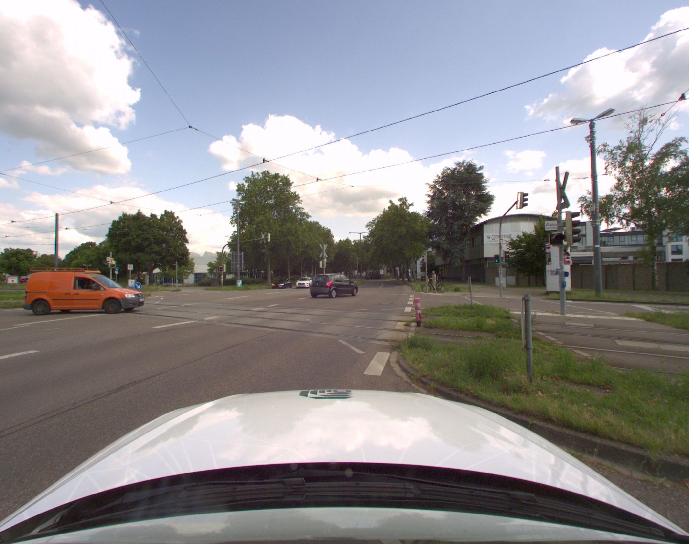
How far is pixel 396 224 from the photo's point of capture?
47204 millimetres

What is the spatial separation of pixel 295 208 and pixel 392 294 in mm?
31469

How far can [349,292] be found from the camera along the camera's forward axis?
22261 millimetres

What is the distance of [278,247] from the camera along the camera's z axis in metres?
52.1

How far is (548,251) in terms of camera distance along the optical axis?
79.8ft

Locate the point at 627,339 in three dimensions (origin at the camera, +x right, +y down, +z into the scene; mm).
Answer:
(6286, 1496, 7651)

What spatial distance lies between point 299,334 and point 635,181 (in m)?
33.3

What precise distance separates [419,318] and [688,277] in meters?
28.2

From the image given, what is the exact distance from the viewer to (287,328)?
9207mm

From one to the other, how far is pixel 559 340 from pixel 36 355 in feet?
35.5

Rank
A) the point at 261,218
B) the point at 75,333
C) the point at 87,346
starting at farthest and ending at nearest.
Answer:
1. the point at 261,218
2. the point at 75,333
3. the point at 87,346

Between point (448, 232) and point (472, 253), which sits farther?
point (472, 253)

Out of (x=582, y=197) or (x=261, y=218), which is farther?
(x=261, y=218)

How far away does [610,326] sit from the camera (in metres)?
9.41

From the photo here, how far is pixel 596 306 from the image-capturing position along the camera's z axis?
15340 millimetres

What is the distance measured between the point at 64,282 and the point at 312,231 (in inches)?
2456

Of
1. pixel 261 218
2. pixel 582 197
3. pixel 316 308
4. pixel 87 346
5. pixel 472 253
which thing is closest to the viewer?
pixel 87 346

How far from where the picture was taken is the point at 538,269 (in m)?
35.2

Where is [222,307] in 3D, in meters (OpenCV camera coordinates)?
(-6.14, 1.74, 15.41)

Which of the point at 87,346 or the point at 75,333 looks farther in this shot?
the point at 75,333

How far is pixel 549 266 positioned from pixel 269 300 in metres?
20.1

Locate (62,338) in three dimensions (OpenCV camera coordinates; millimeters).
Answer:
(-6945, 1615, 7310)

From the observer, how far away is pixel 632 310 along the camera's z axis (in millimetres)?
13549
